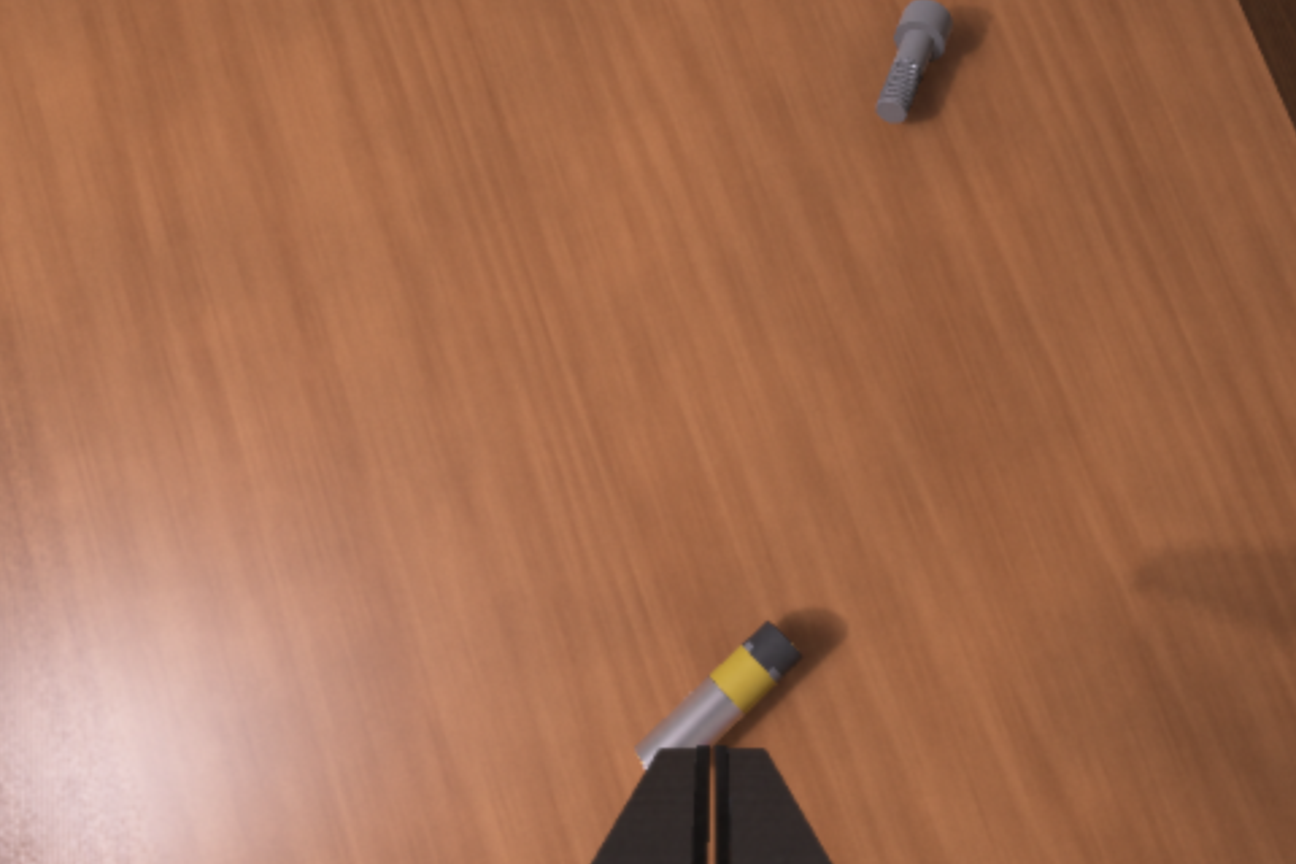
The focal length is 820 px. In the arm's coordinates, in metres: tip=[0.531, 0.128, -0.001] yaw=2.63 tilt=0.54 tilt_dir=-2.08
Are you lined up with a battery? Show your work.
Battery: at (724, 695)
Going straight down, the gripper lands at: (711, 714)
Gap right in the image ~ 0.004 m
Gap up in the image ~ 0.006 m
Image right, in the arm's axes = (cos(yaw), sin(yaw)) = (cos(2.63), sin(2.63)) = (-0.872, 0.490)
Image up, in the arm's axes = (-sin(yaw), cos(yaw)) = (-0.490, -0.872)
Move = gap right * image right + gap up * image up = 0.004 * (-0.872, 0.490) + 0.006 * (-0.490, -0.872) = (-0.006, -0.003) m
New position = tip + move = (0.531, 0.128) + (-0.006, -0.003) = (0.525, 0.125) m
Distance to move = sqrt((-0.006)**2 + (-0.003)**2) = 0.007 m
Lined up (within 0.02 m)? 0.007 < 0.02, so yes
